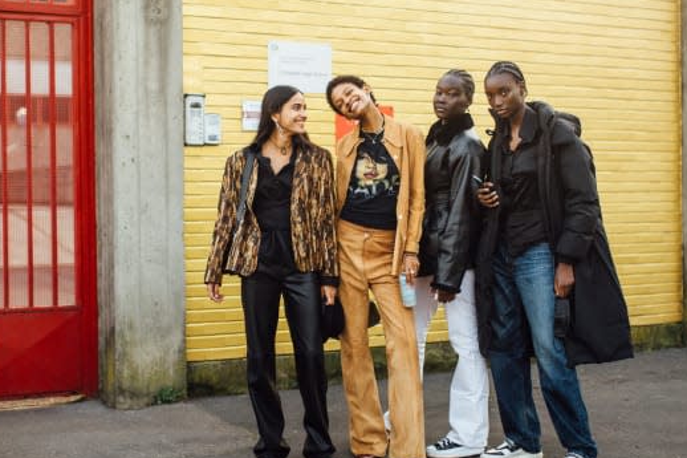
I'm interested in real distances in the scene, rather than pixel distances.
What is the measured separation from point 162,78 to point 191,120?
37 cm

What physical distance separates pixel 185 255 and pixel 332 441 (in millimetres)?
1938

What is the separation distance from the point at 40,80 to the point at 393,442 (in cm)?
369

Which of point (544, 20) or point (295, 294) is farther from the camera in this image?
point (544, 20)

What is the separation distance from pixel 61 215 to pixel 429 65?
10.4ft

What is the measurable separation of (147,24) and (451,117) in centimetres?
250

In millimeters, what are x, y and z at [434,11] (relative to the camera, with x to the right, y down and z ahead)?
(751, -1799, 8125)

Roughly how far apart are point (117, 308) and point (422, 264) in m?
2.40

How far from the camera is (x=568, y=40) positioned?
877 cm

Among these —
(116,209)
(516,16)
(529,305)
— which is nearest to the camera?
(529,305)

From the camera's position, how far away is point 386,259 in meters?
5.44

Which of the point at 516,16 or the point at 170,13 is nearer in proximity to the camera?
the point at 170,13

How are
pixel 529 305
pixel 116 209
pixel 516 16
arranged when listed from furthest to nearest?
pixel 516 16
pixel 116 209
pixel 529 305

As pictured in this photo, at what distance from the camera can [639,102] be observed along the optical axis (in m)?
9.11

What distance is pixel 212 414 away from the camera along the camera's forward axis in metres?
6.76

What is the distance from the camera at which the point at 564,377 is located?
5048 mm

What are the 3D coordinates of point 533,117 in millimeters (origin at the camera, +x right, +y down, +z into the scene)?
(994, -582, 5132)

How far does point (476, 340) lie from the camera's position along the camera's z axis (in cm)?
558

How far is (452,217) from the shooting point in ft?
17.6

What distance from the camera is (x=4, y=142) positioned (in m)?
6.90

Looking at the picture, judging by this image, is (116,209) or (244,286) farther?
(116,209)

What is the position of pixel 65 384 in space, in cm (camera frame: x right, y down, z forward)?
(-200, 112, 712)

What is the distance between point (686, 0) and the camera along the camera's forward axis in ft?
30.1
